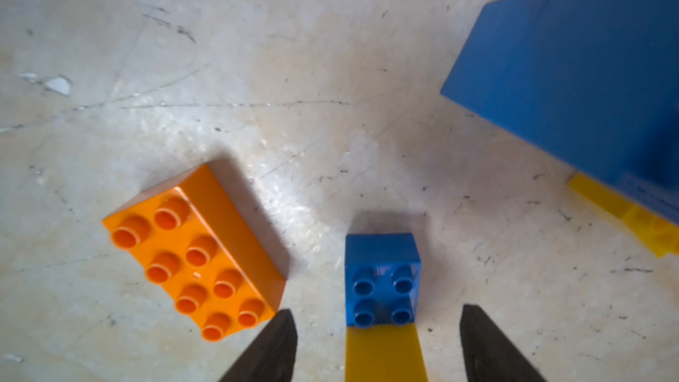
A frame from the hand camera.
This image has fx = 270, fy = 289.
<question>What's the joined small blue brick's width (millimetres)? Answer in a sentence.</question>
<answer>The joined small blue brick measures 31mm across.</answer>
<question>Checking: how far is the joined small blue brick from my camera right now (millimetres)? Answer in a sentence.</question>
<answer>The joined small blue brick is at a depth of 114mm.</answer>
